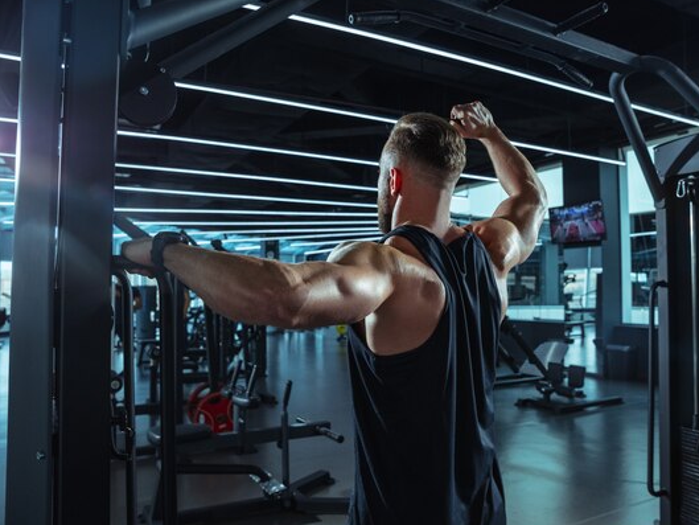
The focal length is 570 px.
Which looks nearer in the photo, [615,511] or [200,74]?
[615,511]

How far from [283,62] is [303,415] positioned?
10.1 feet

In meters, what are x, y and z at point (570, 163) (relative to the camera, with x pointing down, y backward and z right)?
(-1.33, -7.58, 2.97)

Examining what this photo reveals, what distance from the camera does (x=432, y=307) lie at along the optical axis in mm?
911

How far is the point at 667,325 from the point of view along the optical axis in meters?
2.42

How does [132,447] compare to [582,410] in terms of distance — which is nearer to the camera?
[132,447]

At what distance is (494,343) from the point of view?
3.55 ft

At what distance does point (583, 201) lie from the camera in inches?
288

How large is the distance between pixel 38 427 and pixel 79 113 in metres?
0.46

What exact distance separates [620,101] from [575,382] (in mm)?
3812

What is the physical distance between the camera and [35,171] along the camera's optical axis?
0.84 m

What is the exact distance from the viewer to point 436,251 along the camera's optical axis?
3.15 feet

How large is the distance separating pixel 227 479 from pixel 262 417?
5.84 feet

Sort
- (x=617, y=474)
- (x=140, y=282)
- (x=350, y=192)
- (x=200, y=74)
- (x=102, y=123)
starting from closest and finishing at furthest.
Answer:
(x=102, y=123), (x=617, y=474), (x=200, y=74), (x=350, y=192), (x=140, y=282)

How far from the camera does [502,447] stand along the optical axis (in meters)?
4.07

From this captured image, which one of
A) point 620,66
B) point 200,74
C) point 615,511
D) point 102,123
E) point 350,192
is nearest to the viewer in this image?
point 102,123

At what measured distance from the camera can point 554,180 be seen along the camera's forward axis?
31.8ft

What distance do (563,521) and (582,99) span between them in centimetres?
503

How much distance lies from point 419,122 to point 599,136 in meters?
7.02

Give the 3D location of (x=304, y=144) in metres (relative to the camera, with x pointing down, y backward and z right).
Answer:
(-1.53, -7.43, -0.58)

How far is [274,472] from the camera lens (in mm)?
3630

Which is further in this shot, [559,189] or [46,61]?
[559,189]

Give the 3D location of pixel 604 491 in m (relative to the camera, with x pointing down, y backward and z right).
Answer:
(1.29, -3.16, 1.44)
